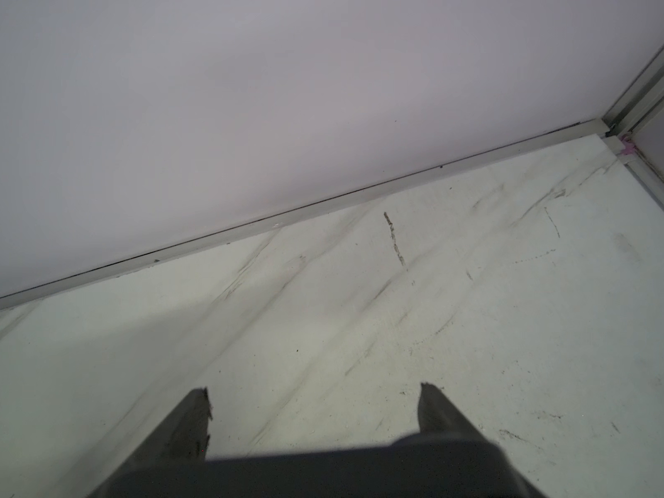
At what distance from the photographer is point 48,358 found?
35.4 centimetres

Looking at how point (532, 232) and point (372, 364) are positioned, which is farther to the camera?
point (532, 232)

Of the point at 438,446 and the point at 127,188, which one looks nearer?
the point at 438,446

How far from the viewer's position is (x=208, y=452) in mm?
292

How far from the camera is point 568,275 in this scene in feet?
1.036

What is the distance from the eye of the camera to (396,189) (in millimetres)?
384

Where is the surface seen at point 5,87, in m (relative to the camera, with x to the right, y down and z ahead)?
(-0.252, -0.116, 0.192)

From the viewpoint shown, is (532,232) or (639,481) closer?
(639,481)

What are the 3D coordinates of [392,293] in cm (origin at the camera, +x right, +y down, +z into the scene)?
(6.8, 4.7, 33.0)

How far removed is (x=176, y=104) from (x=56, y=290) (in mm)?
376

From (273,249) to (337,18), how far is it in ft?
0.803

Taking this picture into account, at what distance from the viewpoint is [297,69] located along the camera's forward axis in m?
0.240

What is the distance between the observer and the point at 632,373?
27.9 centimetres

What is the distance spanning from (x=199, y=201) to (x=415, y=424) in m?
0.339

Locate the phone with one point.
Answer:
(347,472)

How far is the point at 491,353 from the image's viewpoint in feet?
0.975

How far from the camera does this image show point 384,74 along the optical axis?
0.877 ft

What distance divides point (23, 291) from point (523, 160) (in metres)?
0.754
